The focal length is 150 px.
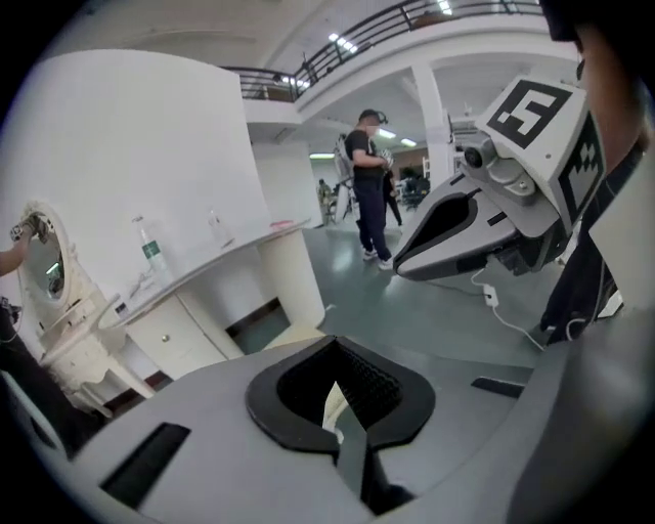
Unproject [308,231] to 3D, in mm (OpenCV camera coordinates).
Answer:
(-596, -770, 3941)

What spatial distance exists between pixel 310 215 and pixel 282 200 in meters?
1.021

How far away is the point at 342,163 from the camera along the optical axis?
1.382 meters

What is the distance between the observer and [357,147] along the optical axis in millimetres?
1172

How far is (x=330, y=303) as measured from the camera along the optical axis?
1.320 m

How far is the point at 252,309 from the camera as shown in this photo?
1225 mm

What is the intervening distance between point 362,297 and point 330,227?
10.776ft

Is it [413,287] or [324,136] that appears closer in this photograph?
[413,287]

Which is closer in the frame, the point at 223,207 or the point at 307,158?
the point at 223,207

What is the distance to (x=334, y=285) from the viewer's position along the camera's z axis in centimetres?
156.7

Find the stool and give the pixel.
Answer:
(293, 335)

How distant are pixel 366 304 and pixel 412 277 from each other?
1.167 metres

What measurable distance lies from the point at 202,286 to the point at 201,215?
0.489 m

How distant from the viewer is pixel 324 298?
139.5cm

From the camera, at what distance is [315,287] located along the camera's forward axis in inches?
40.00

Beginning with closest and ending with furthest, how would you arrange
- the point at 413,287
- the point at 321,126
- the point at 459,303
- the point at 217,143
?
1. the point at 217,143
2. the point at 459,303
3. the point at 413,287
4. the point at 321,126

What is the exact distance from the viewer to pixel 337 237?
3.054 meters

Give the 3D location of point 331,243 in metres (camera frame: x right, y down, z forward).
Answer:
(-0.007, -0.338, 2.822)
